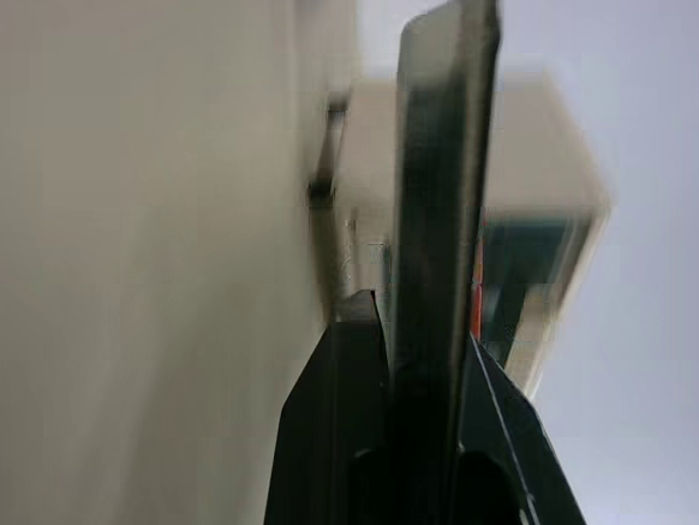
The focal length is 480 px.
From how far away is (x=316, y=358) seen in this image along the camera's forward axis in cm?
7.2

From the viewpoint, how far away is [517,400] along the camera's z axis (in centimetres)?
6.7

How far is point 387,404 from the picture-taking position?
0.205 ft

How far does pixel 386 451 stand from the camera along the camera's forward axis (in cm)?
5.9

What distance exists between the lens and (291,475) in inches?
2.31

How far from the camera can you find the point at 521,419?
64 mm

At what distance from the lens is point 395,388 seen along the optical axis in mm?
61

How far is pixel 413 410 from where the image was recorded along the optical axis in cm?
6.0

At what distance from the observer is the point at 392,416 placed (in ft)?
0.20
